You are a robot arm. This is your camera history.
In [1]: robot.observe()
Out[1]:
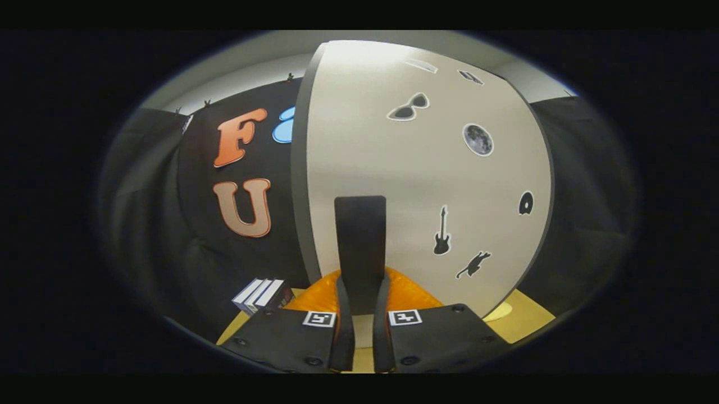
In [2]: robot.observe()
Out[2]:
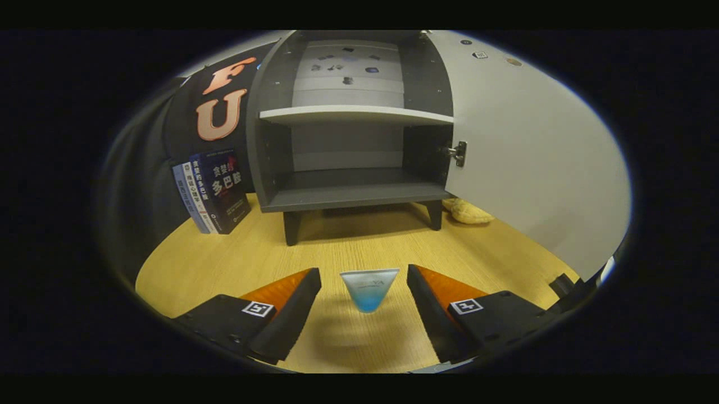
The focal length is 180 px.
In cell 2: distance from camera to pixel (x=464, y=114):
0.294 meters
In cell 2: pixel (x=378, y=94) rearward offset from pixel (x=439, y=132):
0.080 meters
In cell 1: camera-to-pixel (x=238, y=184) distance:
0.600 meters
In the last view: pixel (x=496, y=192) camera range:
0.278 meters
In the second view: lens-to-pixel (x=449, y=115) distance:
0.351 meters
